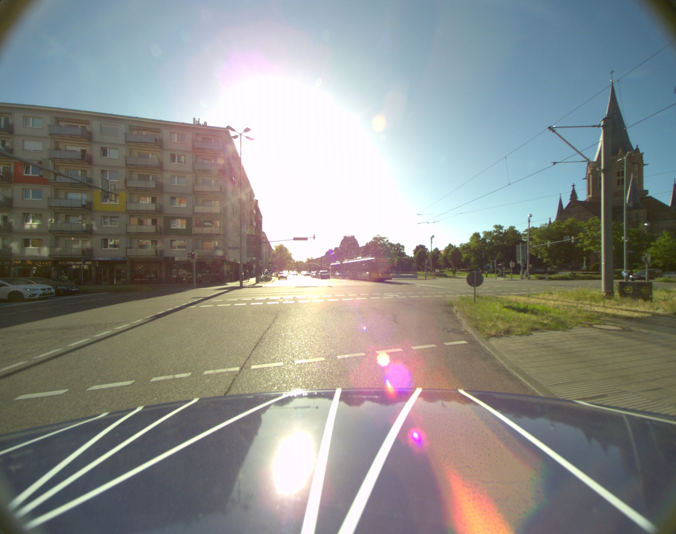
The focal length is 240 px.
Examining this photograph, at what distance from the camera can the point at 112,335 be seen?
21.3 ft

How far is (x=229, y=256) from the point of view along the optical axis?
108ft

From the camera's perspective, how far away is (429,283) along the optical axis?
75.7 feet

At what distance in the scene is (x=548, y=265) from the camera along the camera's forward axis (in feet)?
230

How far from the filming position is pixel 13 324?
8.24 metres

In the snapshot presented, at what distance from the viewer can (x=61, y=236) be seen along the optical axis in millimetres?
28487

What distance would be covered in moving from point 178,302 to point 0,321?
220 inches

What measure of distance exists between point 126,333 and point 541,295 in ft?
56.6

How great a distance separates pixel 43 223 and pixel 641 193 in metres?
145

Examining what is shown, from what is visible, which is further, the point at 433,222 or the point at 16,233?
the point at 16,233

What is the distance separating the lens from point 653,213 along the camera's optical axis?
72355mm

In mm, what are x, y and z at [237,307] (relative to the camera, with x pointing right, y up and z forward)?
(-4596, -1678, 10674)

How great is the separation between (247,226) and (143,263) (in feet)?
67.3

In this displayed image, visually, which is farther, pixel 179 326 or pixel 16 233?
pixel 16 233

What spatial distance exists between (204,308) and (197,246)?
82.5ft

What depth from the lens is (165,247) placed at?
3044cm

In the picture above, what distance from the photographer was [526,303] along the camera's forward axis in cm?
904

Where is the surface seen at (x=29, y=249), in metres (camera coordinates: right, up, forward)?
(-35.80, 2.32, 27.44)

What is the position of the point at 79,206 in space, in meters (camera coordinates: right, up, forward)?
(-30.25, 7.31, 27.67)

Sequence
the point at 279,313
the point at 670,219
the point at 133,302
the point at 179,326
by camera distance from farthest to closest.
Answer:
the point at 670,219
the point at 133,302
the point at 279,313
the point at 179,326

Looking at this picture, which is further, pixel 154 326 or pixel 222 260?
pixel 222 260

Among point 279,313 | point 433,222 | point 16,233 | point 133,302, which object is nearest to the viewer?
point 279,313

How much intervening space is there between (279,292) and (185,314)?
7001 mm
